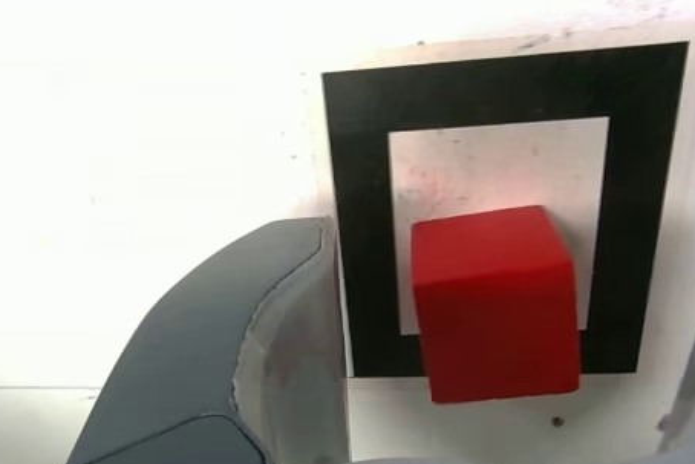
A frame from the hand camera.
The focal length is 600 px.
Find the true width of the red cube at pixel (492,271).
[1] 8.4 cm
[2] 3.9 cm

2

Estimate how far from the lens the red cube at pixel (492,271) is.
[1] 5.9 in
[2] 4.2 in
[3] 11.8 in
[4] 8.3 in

1

